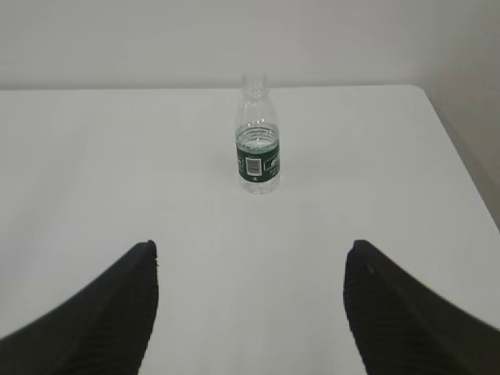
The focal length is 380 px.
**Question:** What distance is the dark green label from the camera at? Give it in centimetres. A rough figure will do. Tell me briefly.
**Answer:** 52 centimeters or so.

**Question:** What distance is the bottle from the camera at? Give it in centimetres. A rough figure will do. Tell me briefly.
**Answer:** 48 centimeters or so.

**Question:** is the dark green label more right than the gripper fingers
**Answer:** yes

